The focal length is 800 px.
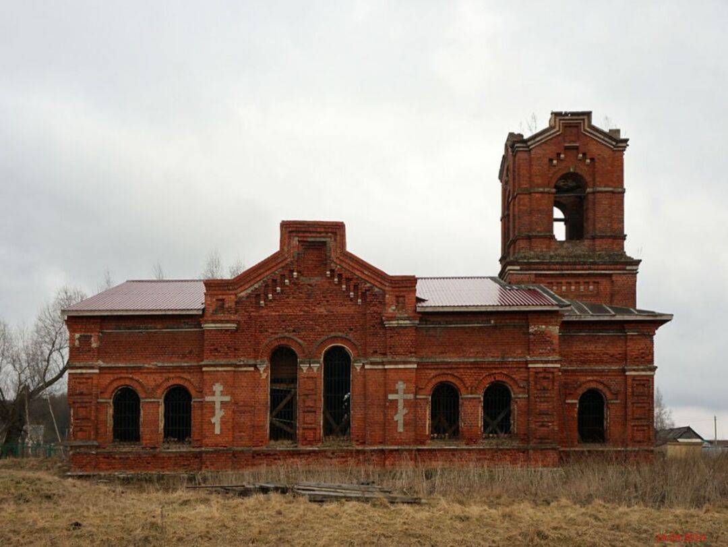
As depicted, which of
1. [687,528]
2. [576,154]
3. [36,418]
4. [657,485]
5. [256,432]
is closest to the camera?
[687,528]

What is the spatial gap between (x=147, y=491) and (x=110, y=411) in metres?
2.91

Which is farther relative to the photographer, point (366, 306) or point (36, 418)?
point (36, 418)

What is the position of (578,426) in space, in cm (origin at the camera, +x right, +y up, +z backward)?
(630, -450, -2352)

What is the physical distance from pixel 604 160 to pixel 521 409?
9.90 m

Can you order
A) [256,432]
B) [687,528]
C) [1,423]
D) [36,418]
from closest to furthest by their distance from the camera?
[687,528], [256,432], [1,423], [36,418]

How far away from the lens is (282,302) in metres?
22.0

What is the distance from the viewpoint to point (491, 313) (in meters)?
22.0

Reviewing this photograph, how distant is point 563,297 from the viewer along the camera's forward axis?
26359 millimetres

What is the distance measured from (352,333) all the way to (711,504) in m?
9.73

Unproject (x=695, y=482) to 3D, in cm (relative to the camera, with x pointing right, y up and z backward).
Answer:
(746, -470, -1798)

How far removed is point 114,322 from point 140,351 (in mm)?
1094

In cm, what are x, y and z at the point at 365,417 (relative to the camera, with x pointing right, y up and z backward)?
(3, -391, -2167)

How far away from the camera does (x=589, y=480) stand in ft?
61.0

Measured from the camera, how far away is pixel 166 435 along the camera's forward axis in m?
22.2

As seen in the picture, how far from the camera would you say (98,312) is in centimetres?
2206

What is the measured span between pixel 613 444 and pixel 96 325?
49.6ft

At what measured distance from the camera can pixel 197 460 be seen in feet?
70.9

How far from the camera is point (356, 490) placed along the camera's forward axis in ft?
56.1

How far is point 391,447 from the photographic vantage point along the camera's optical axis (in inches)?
843

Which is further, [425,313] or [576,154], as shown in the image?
[576,154]

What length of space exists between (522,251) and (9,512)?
1747 cm

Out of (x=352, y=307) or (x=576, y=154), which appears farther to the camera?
(x=576, y=154)
